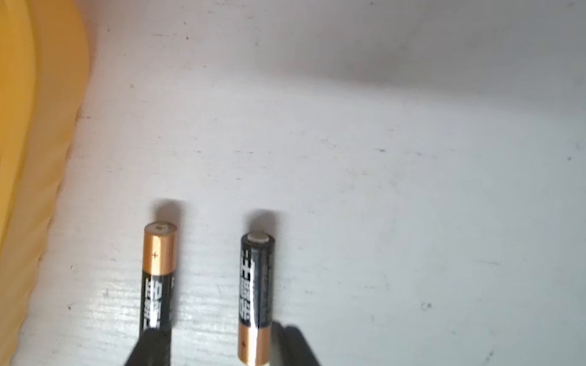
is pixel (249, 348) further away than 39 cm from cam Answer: No.
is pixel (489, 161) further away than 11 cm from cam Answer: Yes.
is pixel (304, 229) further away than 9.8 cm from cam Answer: Yes.
